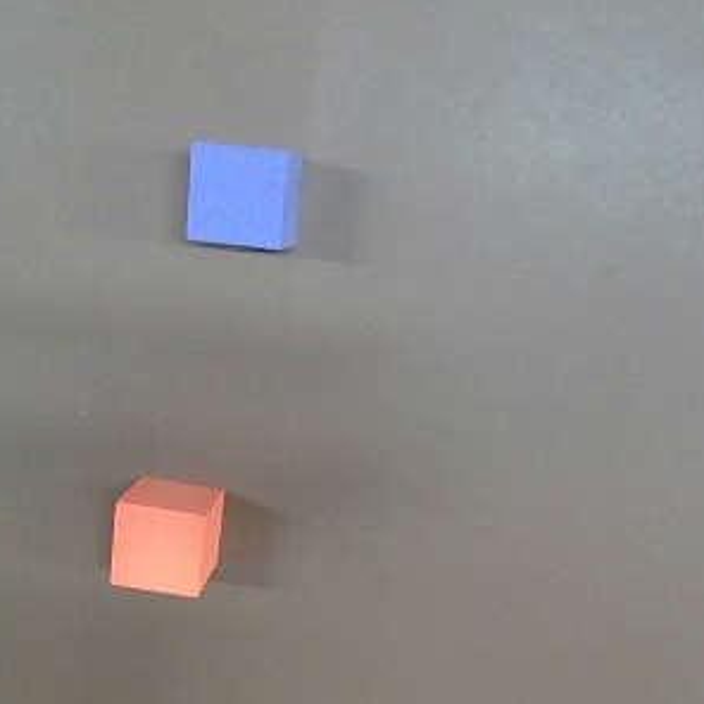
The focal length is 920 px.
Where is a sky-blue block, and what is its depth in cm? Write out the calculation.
Location: (246, 186)
Endpoints: (189, 191), (298, 201)
Apparent span = √((298 − 189)² + (201 − 191)²) = 109 px
Actual span ≈ 6.7 cm
Depth = focal length × actual span ÷ apparent span = 920 × 6.7 ÷ 109 = 56.6 cm
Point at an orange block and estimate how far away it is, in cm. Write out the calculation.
Location: (167, 529)
Endpoints: (158, 589), (174, 484)
Apparent span = √((174 − 158)² + (589 − 484)²) = 106 px
Actual span ≈ 7.5 cm
Depth = focal length × actual span ÷ apparent span = 920 × 7.5 ÷ 106 = 65.1 cm
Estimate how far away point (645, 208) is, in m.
0.610
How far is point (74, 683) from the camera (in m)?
0.721
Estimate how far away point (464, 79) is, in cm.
59.7
